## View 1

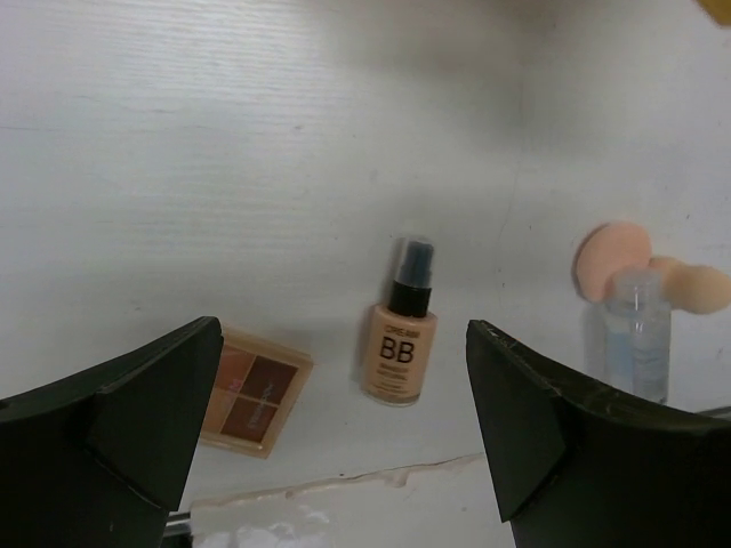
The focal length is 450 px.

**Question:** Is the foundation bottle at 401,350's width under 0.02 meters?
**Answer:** No

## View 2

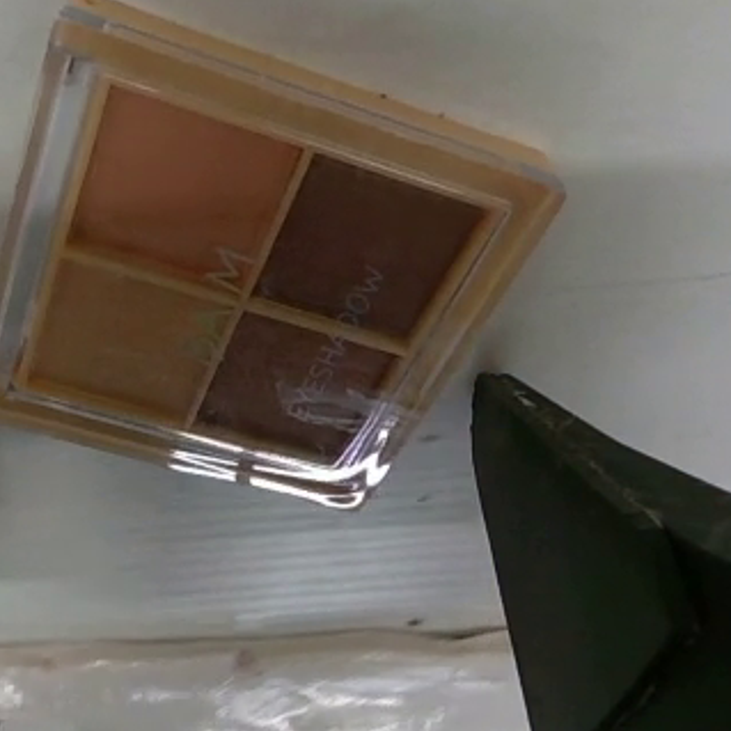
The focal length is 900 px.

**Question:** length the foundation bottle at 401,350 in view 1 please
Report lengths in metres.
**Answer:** 0.097

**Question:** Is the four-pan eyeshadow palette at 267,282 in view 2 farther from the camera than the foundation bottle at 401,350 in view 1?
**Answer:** No

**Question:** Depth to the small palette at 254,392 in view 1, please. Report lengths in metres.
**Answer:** 0.255

